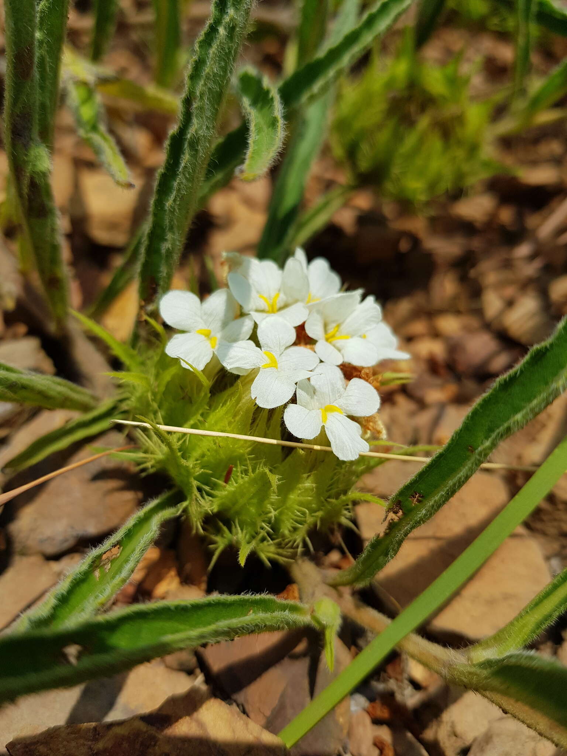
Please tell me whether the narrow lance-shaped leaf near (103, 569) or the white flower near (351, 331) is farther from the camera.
Between the white flower near (351, 331) and the narrow lance-shaped leaf near (103, 569), the one that lies farther from the camera is the white flower.
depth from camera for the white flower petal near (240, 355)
The z-distance from the camera to the white flower petal near (240, 355) is 15.9 cm.
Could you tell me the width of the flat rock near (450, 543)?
For the flat rock near (450, 543), the width is 3.6 cm.
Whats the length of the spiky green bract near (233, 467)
The longest visible dimension of the spiky green bract near (233, 467) is 5.3 cm.
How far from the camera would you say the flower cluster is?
The flower cluster lies at roughly 16.2 cm from the camera.
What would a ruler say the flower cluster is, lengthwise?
In real life, the flower cluster is about 4.8 cm long.
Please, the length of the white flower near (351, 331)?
The true length of the white flower near (351, 331), not its pixel size, is 2.3 cm.
